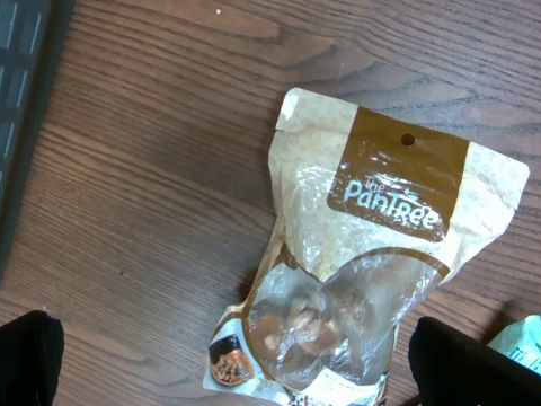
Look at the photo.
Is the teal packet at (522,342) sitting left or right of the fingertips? Right.
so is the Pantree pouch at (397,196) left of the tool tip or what Nope.
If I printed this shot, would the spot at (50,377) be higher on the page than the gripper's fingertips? Nope.
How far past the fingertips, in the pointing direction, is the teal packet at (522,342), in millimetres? 94 mm.
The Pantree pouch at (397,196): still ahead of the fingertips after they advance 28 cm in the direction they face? Nope.
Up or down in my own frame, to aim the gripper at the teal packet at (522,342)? Down.
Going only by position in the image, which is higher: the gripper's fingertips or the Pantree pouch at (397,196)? The Pantree pouch at (397,196).
